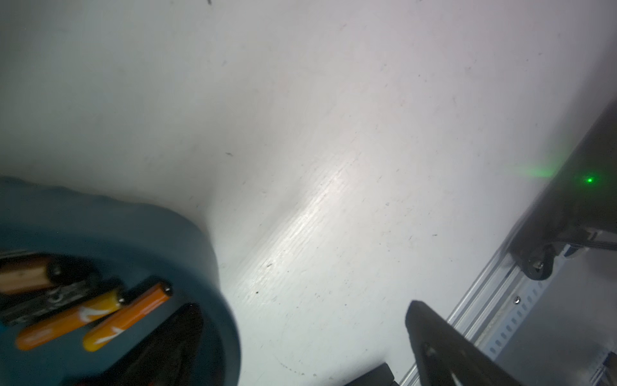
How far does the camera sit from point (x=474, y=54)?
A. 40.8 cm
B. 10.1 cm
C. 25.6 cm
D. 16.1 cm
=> D.
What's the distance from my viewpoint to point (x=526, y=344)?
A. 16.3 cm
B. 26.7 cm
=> B.
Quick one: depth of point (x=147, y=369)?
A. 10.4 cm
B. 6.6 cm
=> B.
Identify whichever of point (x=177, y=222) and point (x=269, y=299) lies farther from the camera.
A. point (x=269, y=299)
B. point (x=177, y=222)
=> A.
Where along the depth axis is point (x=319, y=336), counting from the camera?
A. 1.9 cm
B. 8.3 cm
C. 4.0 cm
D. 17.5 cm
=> D.
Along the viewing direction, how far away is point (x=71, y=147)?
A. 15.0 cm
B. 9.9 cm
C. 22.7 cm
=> B.
